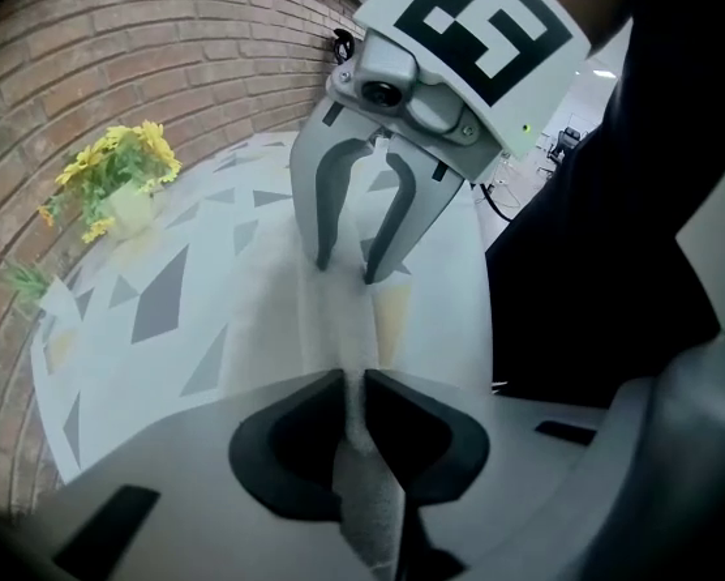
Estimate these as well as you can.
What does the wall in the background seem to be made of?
The wall looks like it is made of brick.
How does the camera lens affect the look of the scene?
Wide-angle, with curved distortion.
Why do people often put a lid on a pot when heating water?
A lid keeps heat in, so the water boils sooner.
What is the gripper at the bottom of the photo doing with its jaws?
Its jaws are pinching a piece of soft white cloth.
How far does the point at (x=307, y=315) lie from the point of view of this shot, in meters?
0.148
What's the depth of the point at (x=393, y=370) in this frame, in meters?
0.129
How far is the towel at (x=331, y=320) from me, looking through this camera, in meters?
0.144
